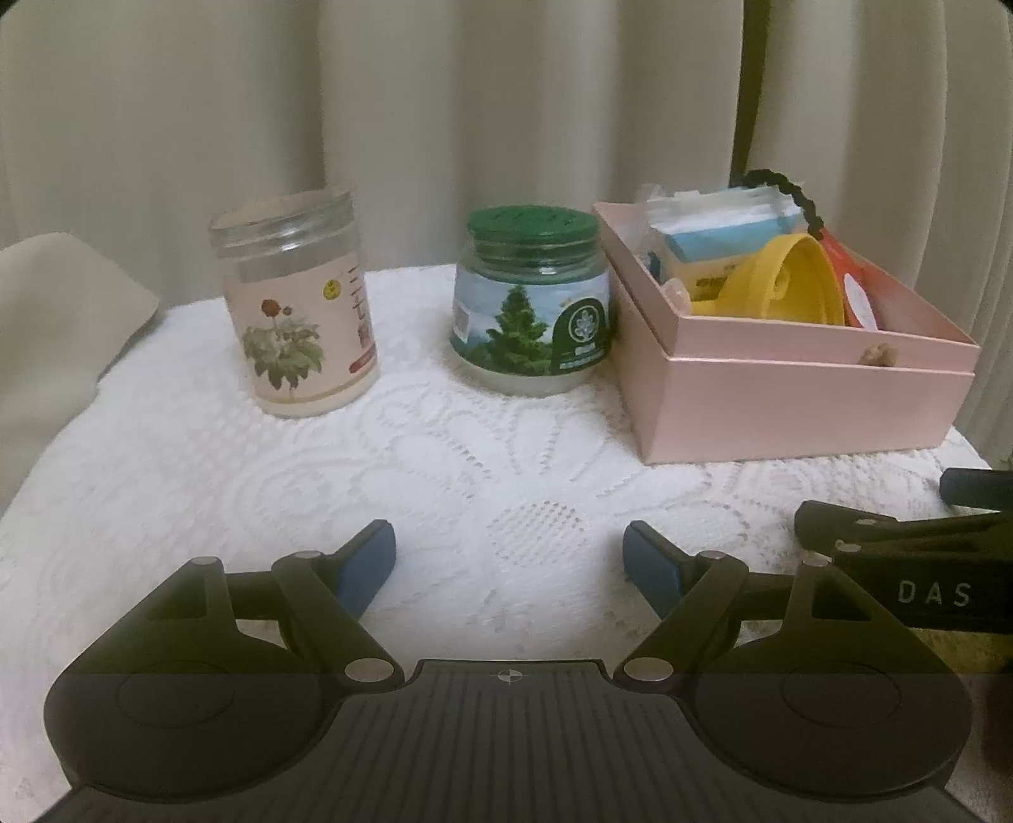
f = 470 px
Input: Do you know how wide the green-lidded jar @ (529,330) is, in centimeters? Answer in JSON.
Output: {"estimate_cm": 7.6}
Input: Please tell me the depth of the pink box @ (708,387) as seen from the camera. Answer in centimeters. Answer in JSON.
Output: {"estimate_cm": 16.8}
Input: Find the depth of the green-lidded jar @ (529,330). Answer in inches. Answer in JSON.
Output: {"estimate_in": 8.3}
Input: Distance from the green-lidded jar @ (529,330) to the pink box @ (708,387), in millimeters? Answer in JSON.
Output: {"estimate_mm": 85}
